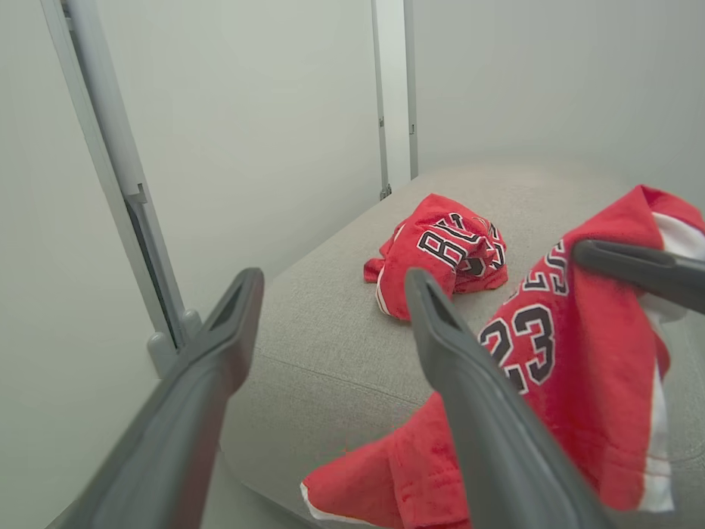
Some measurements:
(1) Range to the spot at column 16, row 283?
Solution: 465 mm.
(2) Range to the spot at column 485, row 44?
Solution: 1073 mm.
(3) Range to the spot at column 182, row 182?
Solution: 681 mm.
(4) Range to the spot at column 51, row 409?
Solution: 518 mm.
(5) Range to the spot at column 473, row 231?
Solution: 418 mm.
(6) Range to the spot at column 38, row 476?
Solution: 510 mm.
